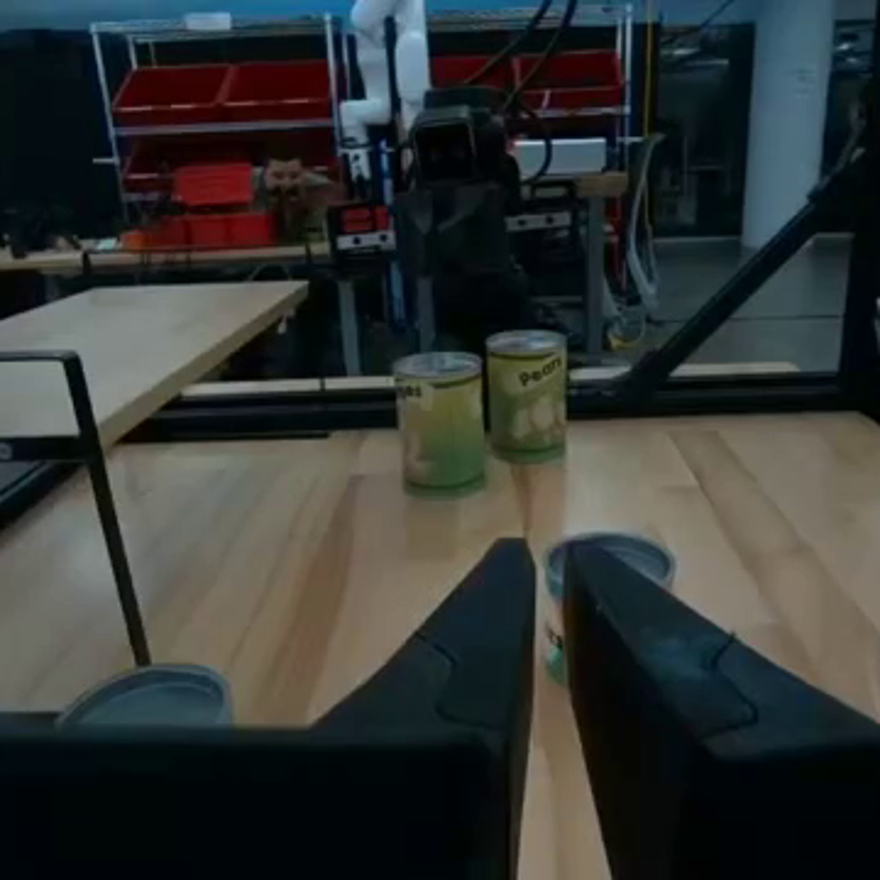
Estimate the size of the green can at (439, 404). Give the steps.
Physical size ≈ 11.0 cm
Endpoints: (436, 352), (445, 494)
Apparent size = √((445 - 436)² + (494 - 352)²) = 142 px
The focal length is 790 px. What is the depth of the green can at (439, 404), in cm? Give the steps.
Depth = focal length × physical size / apparent size = 790 × 11.0 / 142 = 61.2 cm
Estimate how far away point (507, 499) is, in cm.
60.4
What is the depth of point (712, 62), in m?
4.649
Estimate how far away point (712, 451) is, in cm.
68.0
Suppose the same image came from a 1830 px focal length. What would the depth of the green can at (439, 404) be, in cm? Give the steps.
Depth = focal length × physical size / apparent size = 1830 × 11.0 / 142 = 141.8 cm
